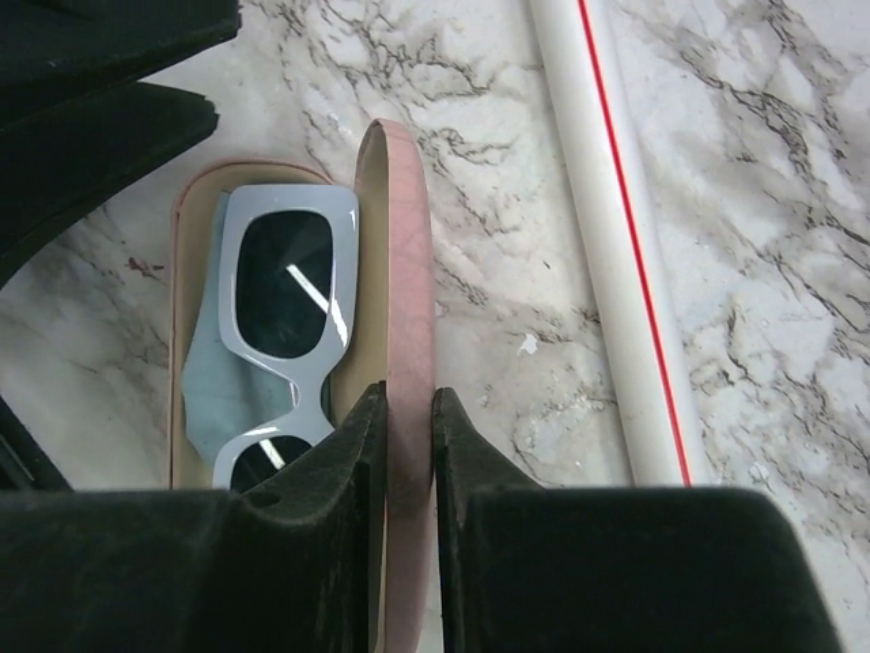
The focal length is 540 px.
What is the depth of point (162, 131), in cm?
17.1
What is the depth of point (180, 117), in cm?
17.5
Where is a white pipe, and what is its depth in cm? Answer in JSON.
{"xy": [596, 129], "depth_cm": 17.8}
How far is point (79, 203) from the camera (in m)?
0.156
